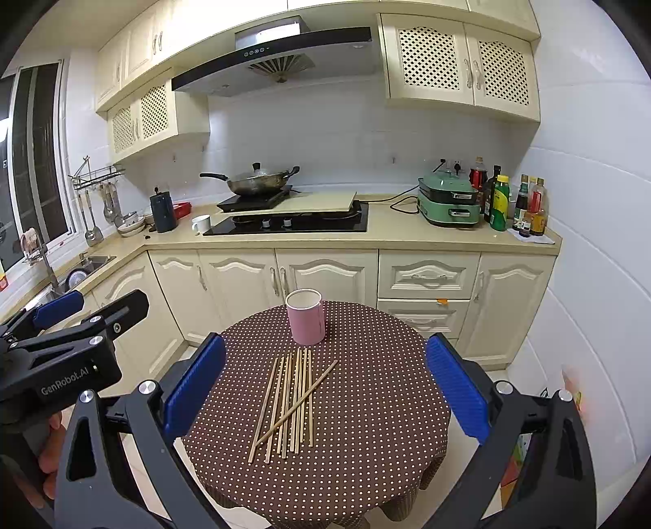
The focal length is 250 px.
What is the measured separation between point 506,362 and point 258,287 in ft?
4.417

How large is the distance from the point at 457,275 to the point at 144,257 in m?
1.493

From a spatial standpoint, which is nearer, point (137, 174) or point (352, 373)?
point (352, 373)

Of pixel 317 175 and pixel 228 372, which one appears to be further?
pixel 317 175

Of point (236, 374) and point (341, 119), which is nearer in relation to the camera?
point (236, 374)

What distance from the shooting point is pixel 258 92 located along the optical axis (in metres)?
1.149

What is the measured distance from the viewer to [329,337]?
573 millimetres

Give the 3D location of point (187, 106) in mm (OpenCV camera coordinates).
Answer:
(-773, -895, 1041)

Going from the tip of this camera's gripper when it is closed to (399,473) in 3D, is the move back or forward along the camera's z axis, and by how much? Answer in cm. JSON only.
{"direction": "forward", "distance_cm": 14.2}

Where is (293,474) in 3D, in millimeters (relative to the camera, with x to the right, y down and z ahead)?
(-48, 322, 284)

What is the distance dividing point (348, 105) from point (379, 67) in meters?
0.284

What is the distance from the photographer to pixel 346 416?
1.259ft

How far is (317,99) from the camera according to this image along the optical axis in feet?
3.706

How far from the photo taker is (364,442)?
33.2 cm

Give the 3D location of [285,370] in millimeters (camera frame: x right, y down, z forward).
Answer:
(-82, 218, 486)

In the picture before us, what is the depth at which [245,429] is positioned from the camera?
360mm

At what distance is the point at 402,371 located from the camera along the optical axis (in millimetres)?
459

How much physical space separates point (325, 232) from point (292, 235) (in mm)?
124

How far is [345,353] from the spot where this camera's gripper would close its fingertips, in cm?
42.6

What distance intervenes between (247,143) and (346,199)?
0.731m

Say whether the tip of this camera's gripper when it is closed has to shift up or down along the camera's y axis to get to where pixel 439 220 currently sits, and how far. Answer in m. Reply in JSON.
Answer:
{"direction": "up", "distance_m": 0.214}

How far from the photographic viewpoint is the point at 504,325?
3.026 feet

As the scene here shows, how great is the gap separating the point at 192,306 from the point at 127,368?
1.728ft

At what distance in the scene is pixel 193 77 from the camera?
2.370 ft

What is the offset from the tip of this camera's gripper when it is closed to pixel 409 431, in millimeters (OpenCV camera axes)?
(141, 243, 209)

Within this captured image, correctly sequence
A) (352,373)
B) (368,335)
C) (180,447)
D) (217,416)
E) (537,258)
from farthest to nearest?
(180,447)
(537,258)
(368,335)
(352,373)
(217,416)

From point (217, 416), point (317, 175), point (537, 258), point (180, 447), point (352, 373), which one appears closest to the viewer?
point (217, 416)
